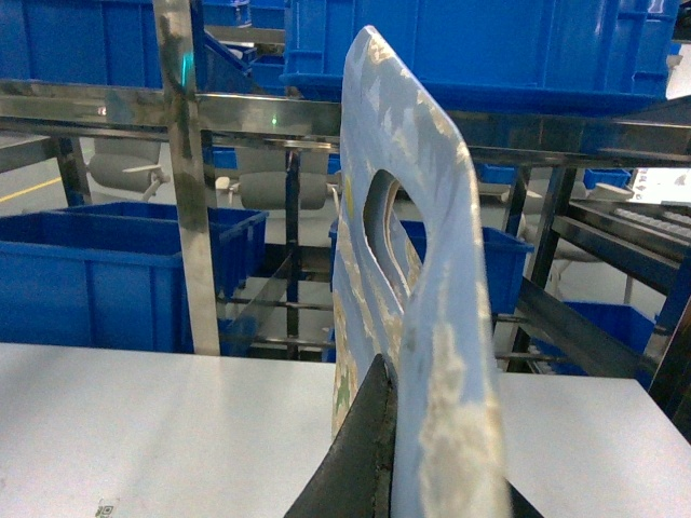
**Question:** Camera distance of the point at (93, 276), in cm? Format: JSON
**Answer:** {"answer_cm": 65.0}

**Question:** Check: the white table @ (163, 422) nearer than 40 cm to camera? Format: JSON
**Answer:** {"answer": false}

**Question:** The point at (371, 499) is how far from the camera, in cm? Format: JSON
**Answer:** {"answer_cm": 5.7}

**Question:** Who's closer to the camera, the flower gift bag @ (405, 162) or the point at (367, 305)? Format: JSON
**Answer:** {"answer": "flower gift bag @ (405, 162)"}

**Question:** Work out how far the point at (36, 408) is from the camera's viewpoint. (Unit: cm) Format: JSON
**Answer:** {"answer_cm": 52.5}

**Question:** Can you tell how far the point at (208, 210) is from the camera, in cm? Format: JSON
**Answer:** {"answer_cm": 52.8}

